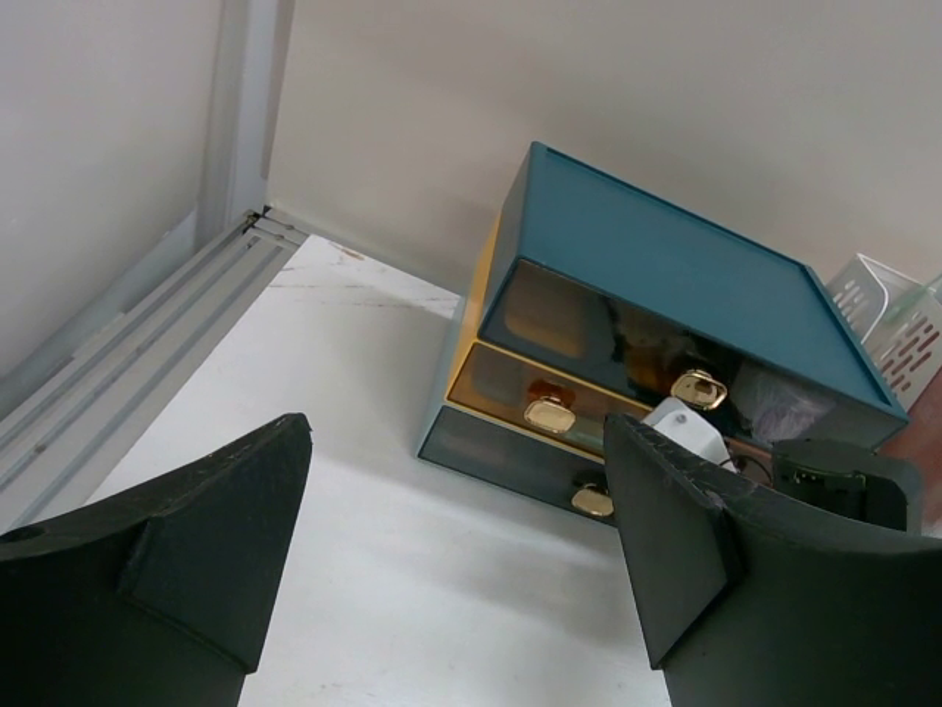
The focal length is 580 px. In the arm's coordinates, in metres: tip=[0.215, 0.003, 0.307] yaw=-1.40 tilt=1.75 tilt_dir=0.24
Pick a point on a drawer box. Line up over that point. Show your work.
Drawer box: at (615, 290)
Where the gripper would land: below the image
Gap right in the image ≈ 0.137 m
Gap up in the image ≈ 0.234 m
Image right, in the arm's axes = (cos(yaw), sin(yaw)) = (cos(-1.40), sin(-1.40)) = (0.170, -0.985)
Image up, in the arm's axes = (-sin(yaw), cos(yaw)) = (0.985, 0.170)
Move = gap right × image right + gap up × image up = 0.137 × (0.170, -0.985) + 0.234 × (0.985, 0.170) = (0.254, -0.095) m
New position = tip + move = (0.215, 0.003) + (0.254, -0.095) = (0.469, -0.092) m
Distance to move = √(0.254² + (-0.095)²) = 0.271 m
Already lined up (within 0.02 m)? 0.271 ≥ 0.02, so no
